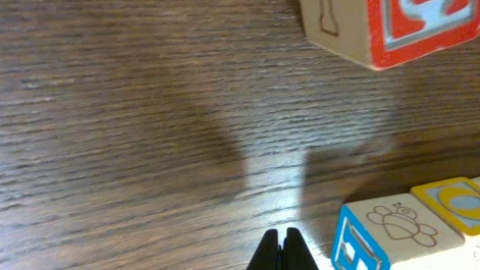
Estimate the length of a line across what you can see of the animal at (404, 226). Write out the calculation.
True span ≈ 2.1 cm
Opposite edges: (381, 206), (427, 246)
Span in pixels = √((427 − 381)² + (246 − 206)²) = 61 px
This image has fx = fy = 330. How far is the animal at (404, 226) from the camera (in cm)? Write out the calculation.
Distance = focal length × true span ÷ span in pixels = 330 × 2.1 ÷ 61 = 11.4 cm
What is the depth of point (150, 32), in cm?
7.7
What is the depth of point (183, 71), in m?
0.084
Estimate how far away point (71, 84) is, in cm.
7.6
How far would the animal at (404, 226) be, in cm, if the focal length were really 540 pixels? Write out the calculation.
Distance = focal length × true span ÷ span in pixels = 540 × 2.1 ÷ 61 = 18.6 cm
